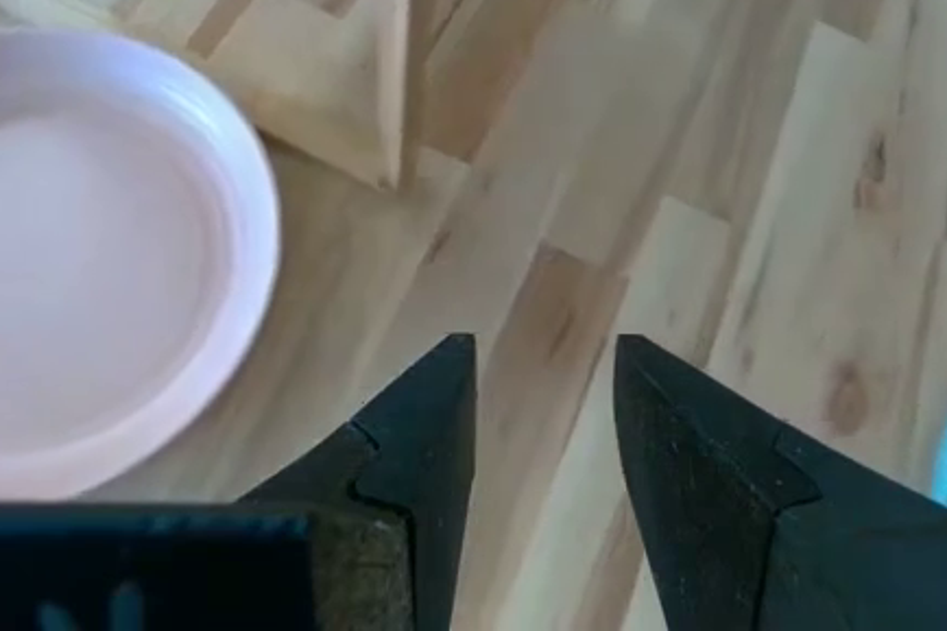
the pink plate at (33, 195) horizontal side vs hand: Left.
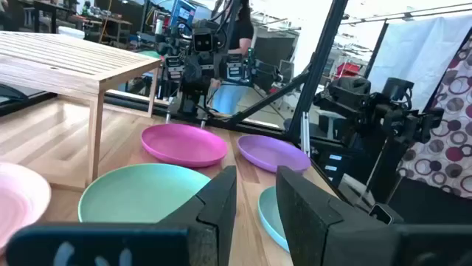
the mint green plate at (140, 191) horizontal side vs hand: Left.
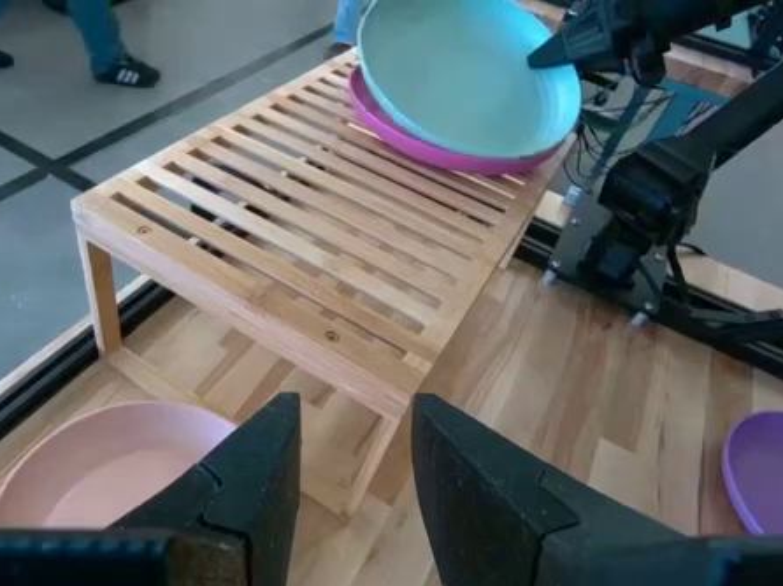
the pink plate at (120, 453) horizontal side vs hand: Left.
